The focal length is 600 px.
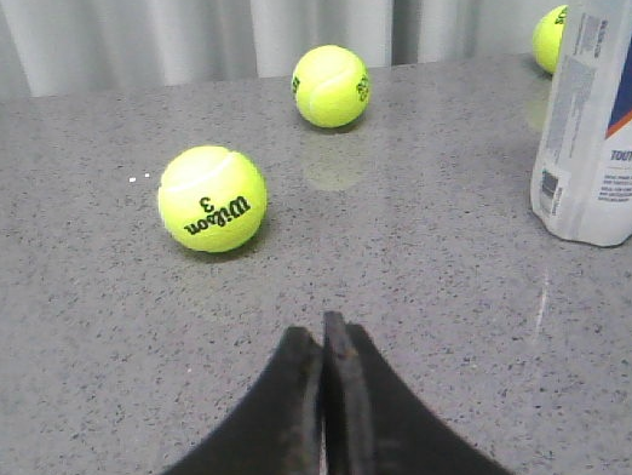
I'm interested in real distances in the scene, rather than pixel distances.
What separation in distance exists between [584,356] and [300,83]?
0.976 feet

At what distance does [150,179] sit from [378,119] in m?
0.203

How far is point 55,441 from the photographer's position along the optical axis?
0.282 meters

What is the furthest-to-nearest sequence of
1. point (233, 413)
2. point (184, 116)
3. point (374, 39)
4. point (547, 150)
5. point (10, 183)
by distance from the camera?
point (374, 39)
point (184, 116)
point (10, 183)
point (547, 150)
point (233, 413)

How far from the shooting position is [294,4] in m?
0.567

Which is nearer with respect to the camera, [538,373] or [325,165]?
[538,373]

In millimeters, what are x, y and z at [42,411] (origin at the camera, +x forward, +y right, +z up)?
(295, -133, -85)

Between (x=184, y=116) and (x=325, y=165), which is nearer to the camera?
(x=325, y=165)

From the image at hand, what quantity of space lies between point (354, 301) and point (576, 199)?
14.5cm

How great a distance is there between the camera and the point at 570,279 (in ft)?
1.148

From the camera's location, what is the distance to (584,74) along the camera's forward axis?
31.3 cm

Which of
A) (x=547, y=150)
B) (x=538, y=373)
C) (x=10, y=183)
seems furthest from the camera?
(x=10, y=183)

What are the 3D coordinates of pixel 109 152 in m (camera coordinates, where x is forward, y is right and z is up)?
(0.501, -0.172, 0.071)

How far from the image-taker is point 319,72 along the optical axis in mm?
472

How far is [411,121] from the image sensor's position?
520mm

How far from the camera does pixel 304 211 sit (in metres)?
0.420

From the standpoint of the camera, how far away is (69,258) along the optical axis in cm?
39.1

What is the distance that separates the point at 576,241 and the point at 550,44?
25.0cm

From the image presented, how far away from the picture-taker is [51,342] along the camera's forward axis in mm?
332

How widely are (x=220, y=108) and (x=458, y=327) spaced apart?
1.094 ft

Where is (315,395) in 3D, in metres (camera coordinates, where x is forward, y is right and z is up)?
(0.086, 0.000, -0.023)

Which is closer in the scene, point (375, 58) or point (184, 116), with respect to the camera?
point (184, 116)

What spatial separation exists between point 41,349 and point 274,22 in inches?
14.87
